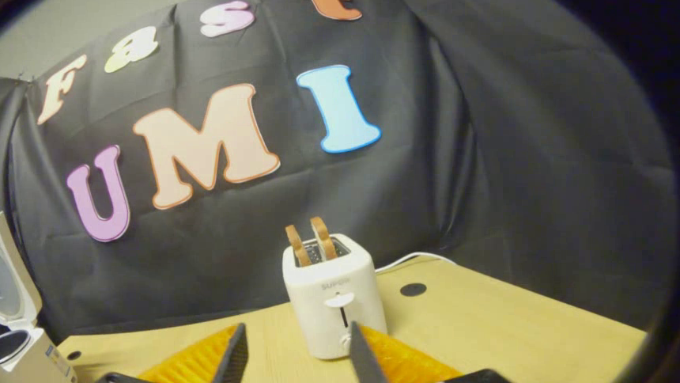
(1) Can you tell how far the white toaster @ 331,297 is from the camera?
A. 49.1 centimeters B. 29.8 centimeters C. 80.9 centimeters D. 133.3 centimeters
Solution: B
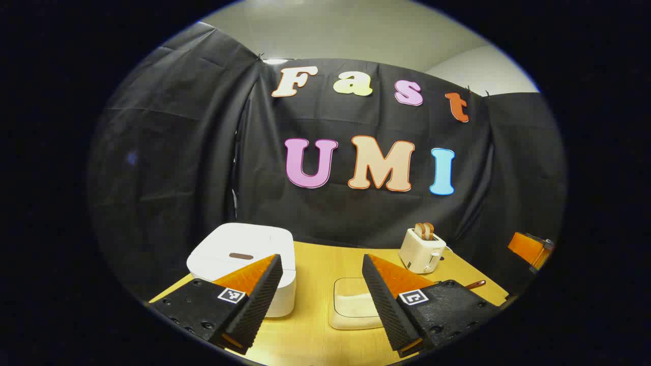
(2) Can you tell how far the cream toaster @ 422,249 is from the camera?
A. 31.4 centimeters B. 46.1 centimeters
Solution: B
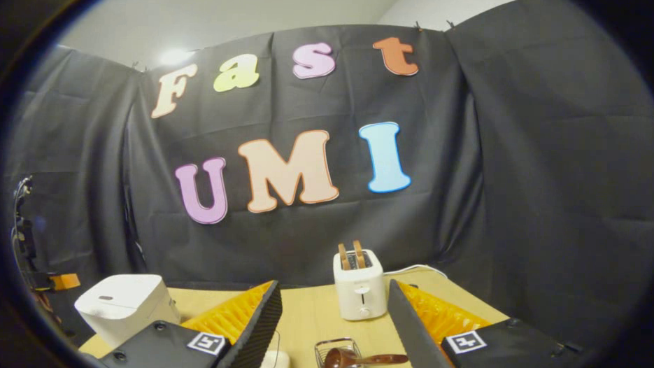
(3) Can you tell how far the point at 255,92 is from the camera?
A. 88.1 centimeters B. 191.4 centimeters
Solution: A
